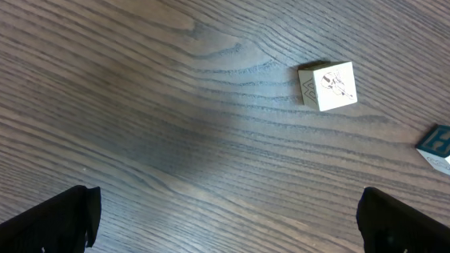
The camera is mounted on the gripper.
Could you estimate how far the cube at (x=444, y=147) is from the fingertips of the gripper? Answer: 22.7 centimetres
